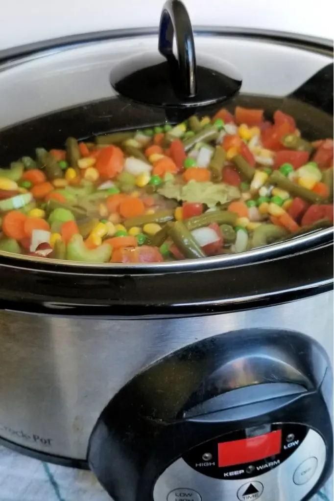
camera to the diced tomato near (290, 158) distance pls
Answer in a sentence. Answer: The range from the camera to the diced tomato near (290, 158) is 52.0 centimeters.
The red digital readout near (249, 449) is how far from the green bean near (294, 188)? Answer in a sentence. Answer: A straight line from the green bean near (294, 188) to the red digital readout near (249, 449) would be 17.1 centimeters long.
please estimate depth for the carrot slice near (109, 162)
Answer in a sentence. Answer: In this image, the depth of the carrot slice near (109, 162) is roughly 51.7 centimeters.
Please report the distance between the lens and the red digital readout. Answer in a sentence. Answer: In camera coordinates, the red digital readout has a depth of 43.2 centimeters.
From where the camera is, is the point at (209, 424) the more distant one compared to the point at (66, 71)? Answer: No.
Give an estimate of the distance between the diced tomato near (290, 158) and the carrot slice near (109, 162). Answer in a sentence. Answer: distance from the diced tomato near (290, 158) to the carrot slice near (109, 162) is roughly 12.6 centimeters
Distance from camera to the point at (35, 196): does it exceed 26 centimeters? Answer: Yes.
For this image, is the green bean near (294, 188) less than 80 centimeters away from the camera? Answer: Yes.
